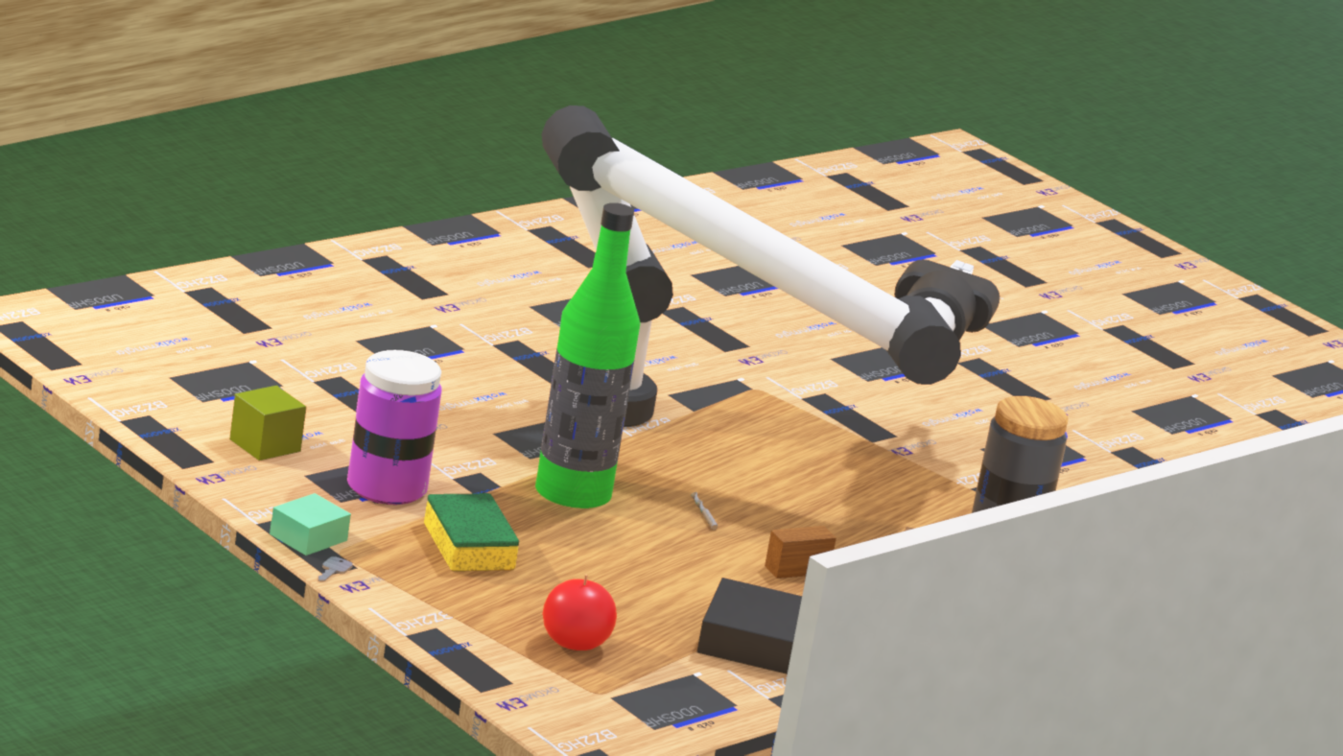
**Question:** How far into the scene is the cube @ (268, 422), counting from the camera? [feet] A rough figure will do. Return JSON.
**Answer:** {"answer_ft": 12}

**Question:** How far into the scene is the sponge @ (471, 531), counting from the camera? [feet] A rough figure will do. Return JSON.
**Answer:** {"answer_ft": 12}

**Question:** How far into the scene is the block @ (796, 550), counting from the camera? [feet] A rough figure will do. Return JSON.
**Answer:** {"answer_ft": 12}

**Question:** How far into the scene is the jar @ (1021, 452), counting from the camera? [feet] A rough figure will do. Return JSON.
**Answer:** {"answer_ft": 12}

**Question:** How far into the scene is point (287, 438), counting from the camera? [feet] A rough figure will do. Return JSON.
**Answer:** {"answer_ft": 12}

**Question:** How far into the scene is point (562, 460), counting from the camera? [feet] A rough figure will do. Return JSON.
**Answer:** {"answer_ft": 12}

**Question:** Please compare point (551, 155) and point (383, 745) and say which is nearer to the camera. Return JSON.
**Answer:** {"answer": "point (551, 155)"}

